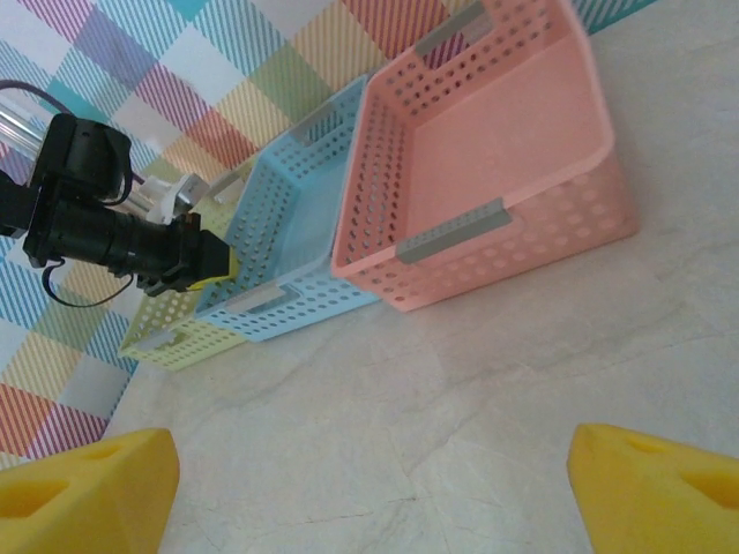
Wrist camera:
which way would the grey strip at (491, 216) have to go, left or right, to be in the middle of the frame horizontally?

left

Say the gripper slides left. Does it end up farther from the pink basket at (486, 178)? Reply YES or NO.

YES.

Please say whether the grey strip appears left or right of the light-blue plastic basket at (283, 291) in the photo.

right

